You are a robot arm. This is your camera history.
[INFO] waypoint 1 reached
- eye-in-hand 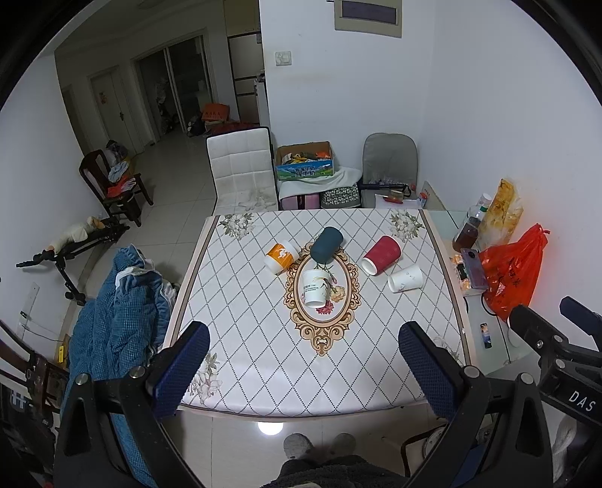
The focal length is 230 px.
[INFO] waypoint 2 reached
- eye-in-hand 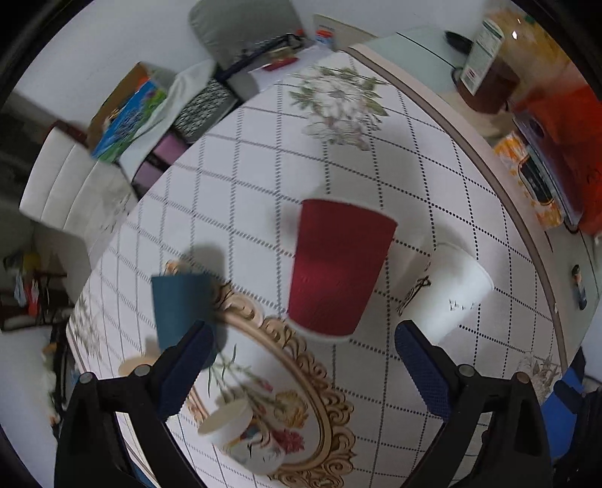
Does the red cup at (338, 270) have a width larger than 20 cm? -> nope
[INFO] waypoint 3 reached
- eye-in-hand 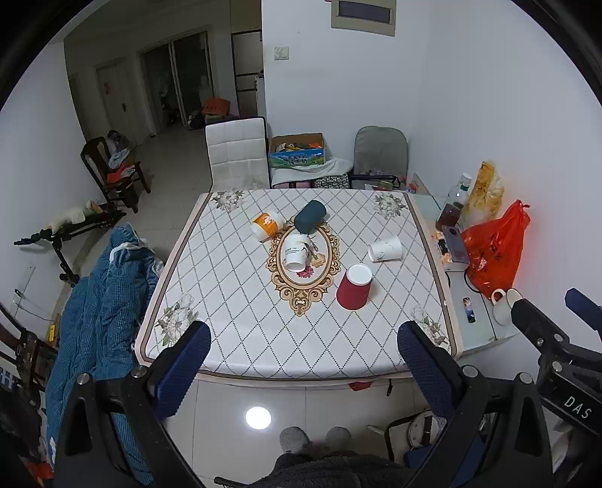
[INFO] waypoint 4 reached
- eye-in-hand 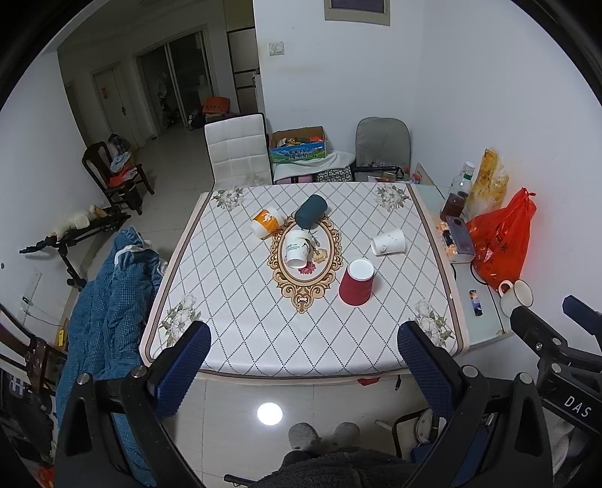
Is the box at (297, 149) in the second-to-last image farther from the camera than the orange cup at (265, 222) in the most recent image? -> yep
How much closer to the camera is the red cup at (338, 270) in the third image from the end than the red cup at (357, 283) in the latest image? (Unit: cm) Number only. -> 33.2
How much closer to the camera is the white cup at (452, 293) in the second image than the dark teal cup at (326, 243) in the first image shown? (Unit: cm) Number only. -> 52.8
